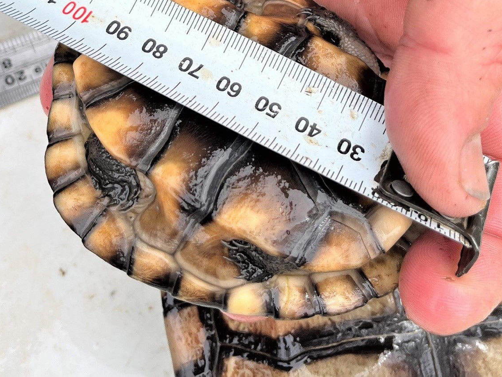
How far is the turtle shell @ (216,173) to the tape measure hook @ (425,212)? Use millimetres. Roughly is fine. -> 43 mm
For a two-finger grasp, how wide is the turtle shell @ (216,173)? Use millimetres. Roughly is fine. -> 75 mm
Can the hand, opened 7 mm, get around the tape measure hook? -> no
I want to know how far the turtle shell @ (216,173) is from the camera. Use millimetres. Roughly is fine. -> 146 mm
